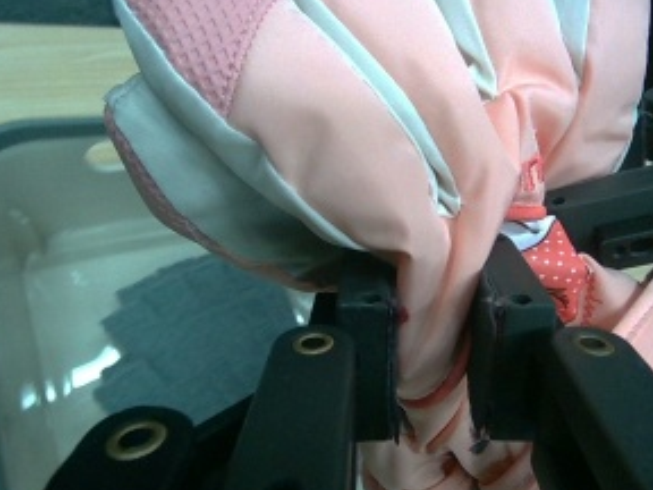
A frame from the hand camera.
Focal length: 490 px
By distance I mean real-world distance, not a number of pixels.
How far from the point at x=604, y=114 is the point at x=608, y=355? Answer in a sentence. It comes to 0.056 m.
Let me know the depth of the point at x=604, y=114. Tell me briefly. 0.095 m.
Please tell me the depth of the point at x=431, y=223 as seen from the camera. Tell me briefly. Approximately 0.081 m.
Please report how much more distance separates the camera from the point at x=96, y=103 than from the point at x=94, y=357. Tell me briefly. Estimated 0.104 m.
What's the camera depth reading for the point at x=87, y=472? Answer in a sentence. The depth is 0.056 m.
